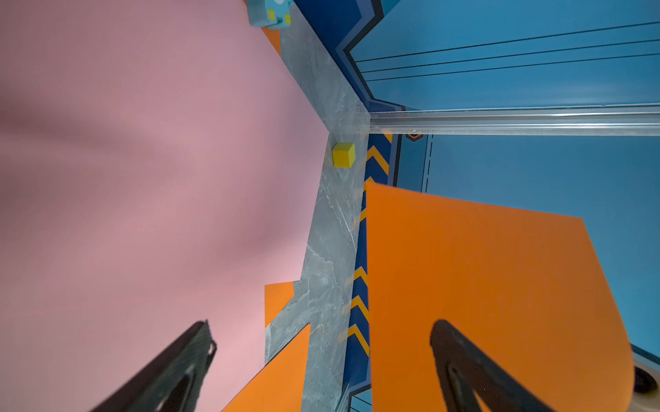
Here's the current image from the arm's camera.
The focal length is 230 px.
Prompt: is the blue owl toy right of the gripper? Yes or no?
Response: no

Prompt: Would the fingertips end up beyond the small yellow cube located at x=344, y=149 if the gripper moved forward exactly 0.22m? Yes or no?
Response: no

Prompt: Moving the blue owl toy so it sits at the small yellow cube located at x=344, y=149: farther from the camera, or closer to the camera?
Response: farther

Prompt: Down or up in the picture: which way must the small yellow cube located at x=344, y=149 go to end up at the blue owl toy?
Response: up

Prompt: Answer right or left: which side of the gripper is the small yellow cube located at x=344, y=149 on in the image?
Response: right

